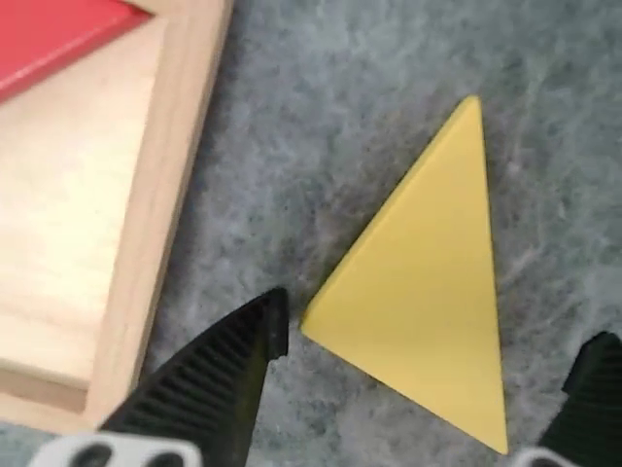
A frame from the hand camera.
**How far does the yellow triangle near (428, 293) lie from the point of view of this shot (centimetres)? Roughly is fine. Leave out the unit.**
11

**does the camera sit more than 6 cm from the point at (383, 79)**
Yes

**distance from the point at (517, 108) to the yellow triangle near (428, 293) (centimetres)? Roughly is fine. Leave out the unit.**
5

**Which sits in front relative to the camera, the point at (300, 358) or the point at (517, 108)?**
point at (517, 108)

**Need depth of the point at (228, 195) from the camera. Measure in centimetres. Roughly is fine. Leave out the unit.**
11

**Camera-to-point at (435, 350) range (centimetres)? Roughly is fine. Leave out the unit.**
12

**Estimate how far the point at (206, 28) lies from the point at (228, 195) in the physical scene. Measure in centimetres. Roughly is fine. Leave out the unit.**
4

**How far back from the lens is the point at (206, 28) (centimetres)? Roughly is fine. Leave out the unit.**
9

